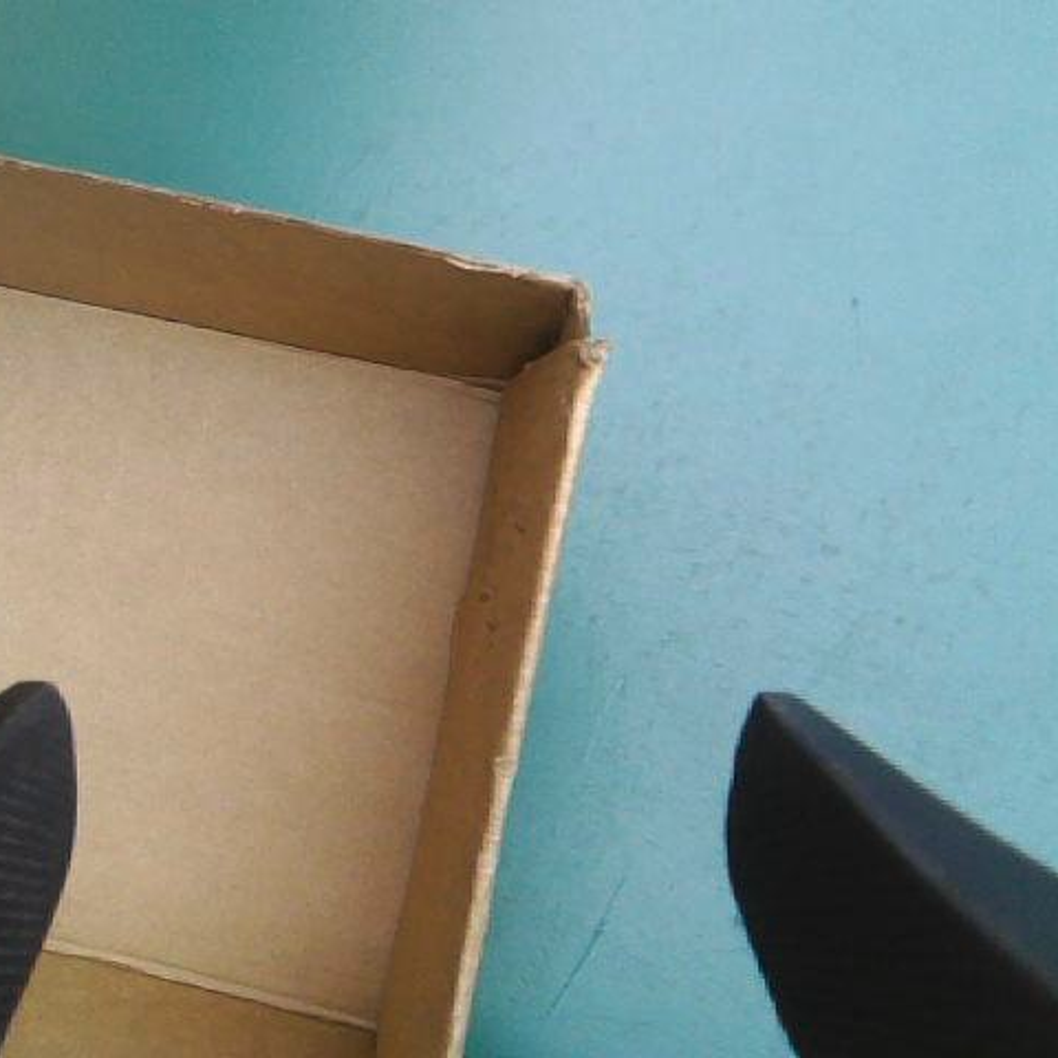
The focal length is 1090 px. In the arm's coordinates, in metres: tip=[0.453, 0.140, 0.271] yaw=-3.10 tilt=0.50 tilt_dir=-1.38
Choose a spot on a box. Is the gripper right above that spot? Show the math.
Box: at (221, 468)
Spot straight below the gripper: (436, 693)
Gap right in the picture ≈ -0.053 m
Gap up in the picture ≈ 0.052 m
Picture right, in the arm's axes = (cos(yaw), sin(yaw)) = (cos(-3.10), sin(-3.10)) = (-0.999, -0.042)
Picture up, in the arm's axes = (-sin(yaw), cos(yaw)) = (0.042, -0.999)
Move = gap right × picture right + gap up × picture up = -0.053 × (-0.999, -0.042) + 0.052 × (0.042, -0.999) = (0.055, -0.050) m
Goal = tip + move = (0.453, 0.140) + (0.055, -0.050) = (0.508, 0.090) m
Distance to move = √(0.055² + (-0.050)²) = 0.074 m
Lined up (within 0.02 m)? 0.074 ≥ 0.02, so no
